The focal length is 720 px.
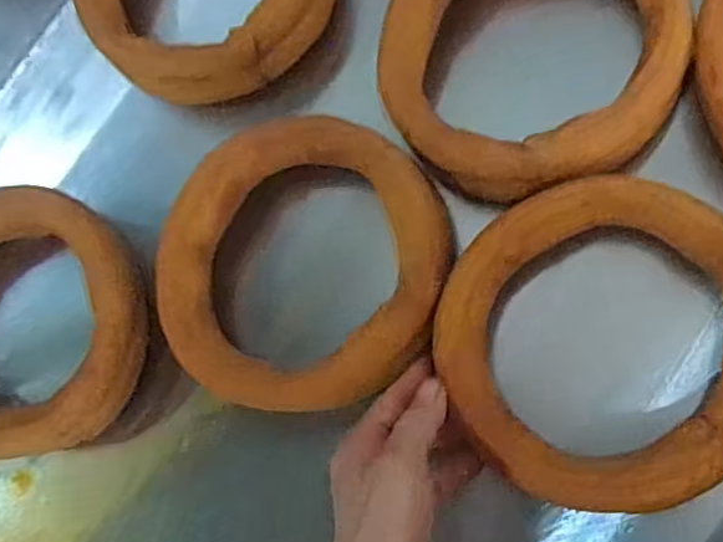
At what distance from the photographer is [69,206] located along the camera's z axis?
1.693 ft

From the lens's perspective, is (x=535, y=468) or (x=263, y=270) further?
(x=263, y=270)

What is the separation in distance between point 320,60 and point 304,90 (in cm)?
2.8

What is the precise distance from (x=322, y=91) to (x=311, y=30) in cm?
5.5

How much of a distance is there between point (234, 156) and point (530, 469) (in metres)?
0.265

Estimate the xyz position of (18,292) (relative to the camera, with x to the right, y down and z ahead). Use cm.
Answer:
(-27.3, 1.9, 61.5)

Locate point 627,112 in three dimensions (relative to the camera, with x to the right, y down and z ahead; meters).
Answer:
(0.151, -0.089, 0.398)

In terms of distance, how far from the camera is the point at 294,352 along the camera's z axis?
0.537 metres

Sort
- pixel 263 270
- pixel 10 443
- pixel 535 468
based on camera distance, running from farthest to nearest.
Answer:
pixel 10 443 > pixel 263 270 > pixel 535 468

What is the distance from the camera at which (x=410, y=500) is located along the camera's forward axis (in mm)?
313

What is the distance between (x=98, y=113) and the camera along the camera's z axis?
0.581 m

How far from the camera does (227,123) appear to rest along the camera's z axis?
54.0cm

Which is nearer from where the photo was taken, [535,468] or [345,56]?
[535,468]

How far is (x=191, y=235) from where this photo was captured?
0.467 meters

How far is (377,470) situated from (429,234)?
0.146 m

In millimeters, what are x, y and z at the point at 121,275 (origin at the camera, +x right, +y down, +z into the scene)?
(-157, 4, 503)

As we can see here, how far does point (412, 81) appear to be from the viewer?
1.469ft

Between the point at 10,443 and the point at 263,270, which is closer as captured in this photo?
the point at 263,270

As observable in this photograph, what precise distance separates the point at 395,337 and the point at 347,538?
5.17 inches

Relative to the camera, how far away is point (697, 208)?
37.5 cm

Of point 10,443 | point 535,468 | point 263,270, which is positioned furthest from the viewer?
point 10,443

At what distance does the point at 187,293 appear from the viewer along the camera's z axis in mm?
460

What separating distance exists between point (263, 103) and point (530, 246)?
0.241 m
